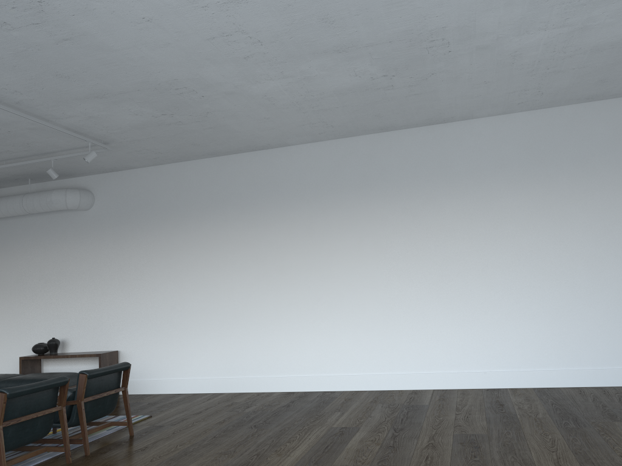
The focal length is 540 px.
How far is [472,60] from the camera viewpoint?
489 cm

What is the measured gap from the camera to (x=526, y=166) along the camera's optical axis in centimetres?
638

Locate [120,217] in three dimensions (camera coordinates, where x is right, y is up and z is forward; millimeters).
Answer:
(-2788, 227, 7886)

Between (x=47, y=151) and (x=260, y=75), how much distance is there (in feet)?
11.3

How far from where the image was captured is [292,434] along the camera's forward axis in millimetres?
4783

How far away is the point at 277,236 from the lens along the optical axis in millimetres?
7170

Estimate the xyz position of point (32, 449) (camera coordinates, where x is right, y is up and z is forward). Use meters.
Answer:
(-2.29, -1.78, 4.43)

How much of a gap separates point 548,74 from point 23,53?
15.5 ft

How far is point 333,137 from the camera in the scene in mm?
6979

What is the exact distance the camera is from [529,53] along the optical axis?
480 cm

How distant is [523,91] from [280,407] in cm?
433

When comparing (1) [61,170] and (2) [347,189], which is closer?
(2) [347,189]

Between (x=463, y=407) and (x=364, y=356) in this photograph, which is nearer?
(x=463, y=407)

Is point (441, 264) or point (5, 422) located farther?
point (441, 264)

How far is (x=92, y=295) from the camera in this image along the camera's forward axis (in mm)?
7896

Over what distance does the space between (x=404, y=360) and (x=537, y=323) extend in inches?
62.7

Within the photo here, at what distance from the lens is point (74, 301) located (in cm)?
797

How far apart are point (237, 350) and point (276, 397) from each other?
0.93 metres

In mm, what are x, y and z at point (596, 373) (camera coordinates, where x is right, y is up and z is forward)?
(3154, -1555, 5958)

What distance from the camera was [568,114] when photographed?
630 centimetres

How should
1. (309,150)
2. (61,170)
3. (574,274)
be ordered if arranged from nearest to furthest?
(574,274), (309,150), (61,170)

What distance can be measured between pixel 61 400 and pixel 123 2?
10.2ft

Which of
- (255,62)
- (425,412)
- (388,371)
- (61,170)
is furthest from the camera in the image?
(61,170)
